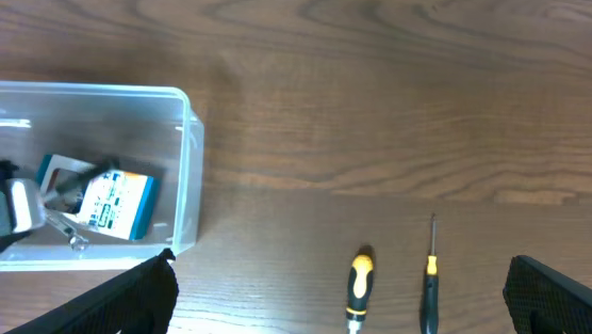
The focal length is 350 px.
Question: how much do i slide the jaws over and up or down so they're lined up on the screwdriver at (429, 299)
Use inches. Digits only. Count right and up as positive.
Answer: +4.5, -10.5

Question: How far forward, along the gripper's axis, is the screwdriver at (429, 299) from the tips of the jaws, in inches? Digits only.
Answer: 9.7

